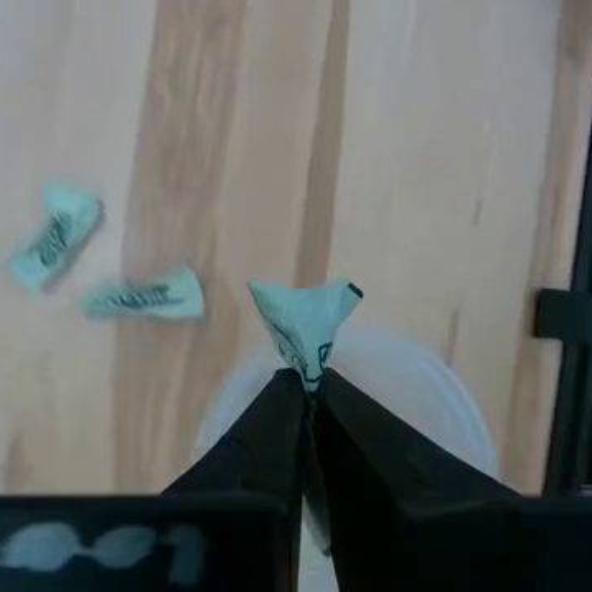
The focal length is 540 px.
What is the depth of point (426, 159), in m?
0.277
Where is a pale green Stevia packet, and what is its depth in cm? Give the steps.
Pixel: (165, 297)
Edge pixels: (91, 316), (200, 290)
Size in pixels = sqrt((200 - 91)^2 + (316 - 290)^2) = 112 px
Actual size: about 5.8 cm
Depth = focal length * actual size / size in pixels = 540 * 5.8 / 112 = 28.0 cm
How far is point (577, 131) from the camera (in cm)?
27.8
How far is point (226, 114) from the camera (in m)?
0.275
